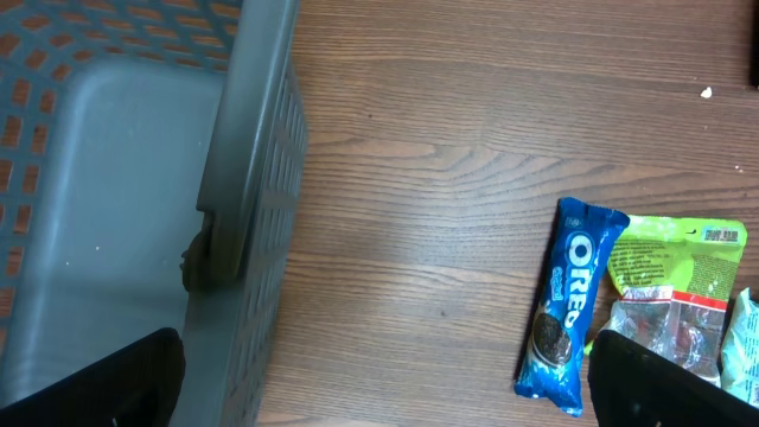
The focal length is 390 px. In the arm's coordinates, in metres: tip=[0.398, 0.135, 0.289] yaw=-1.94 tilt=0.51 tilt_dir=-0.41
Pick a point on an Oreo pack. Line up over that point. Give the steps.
Oreo pack: at (591, 224)
Where the gripper would land: (374, 263)
Gap right in the image ≈ 0.207 m
Gap up in the image ≈ 0.039 m
Image right, in the arm's axes = (cos(yaw), sin(yaw)) = (cos(-1.94), sin(-1.94)) = (-0.361, -0.933)
Image up, in the arm's axes = (-sin(yaw), cos(yaw)) = (0.933, -0.361)
Move = gap right × image right + gap up × image up = 0.207 × (-0.361, -0.933) + 0.039 × (0.933, -0.361) = (-0.038, -0.207) m
Goal = tip + move = (0.398, 0.135) + (-0.038, -0.207) = (0.360, -0.072) m
Length of the move = √((-0.038)² + (-0.207)²) = 0.210 m
Already lined up (within 0.02 m)? 0.210 ≥ 0.02, so no
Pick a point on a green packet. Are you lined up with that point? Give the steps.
Green packet: at (676, 255)
Where the gripper would land: (374, 263)
Gap right in the image ≈ 0.290 m
Gap up in the image ≈ 0.010 m
Image right, in the arm's axes = (cos(yaw), sin(yaw)) = (cos(-1.94), sin(-1.94)) = (-0.361, -0.933)
Image up, in the arm's axes = (-sin(yaw), cos(yaw)) = (0.933, -0.361)
Move = gap right × image right + gap up × image up = 0.290 × (-0.361, -0.933) + 0.010 × (0.933, -0.361) = (-0.095, -0.274) m
Goal = tip + move = (0.398, 0.135) + (-0.095, -0.274) = (0.303, -0.139) m
Length of the move = √((-0.095)² + (-0.274)²) = 0.290 m
Lined up (within 0.02 m)? 0.290 ≥ 0.02, so no
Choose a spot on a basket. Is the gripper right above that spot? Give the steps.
Basket: at (154, 142)
Where the gripper would land: (374, 263)
Gap right in the image ≈ -0.220 m
Gap up in the image ≈ 0.119 m
Image right, in the arm's axes = (cos(yaw), sin(yaw)) = (cos(-1.94), sin(-1.94)) = (-0.361, -0.933)
Image up, in the arm's axes = (-sin(yaw), cos(yaw)) = (0.933, -0.361)
Move = gap right × image right + gap up × image up = -0.220 × (-0.361, -0.933) + 0.119 × (0.933, -0.361) = (0.190, 0.162) m
Goal = tip + move = (0.398, 0.135) + (0.190, 0.162) = (0.588, 0.297) m
Length of the move = √(0.190² + 0.162²) = 0.250 m
Lined up (within 0.02 m)? 0.250 ≥ 0.02, so no
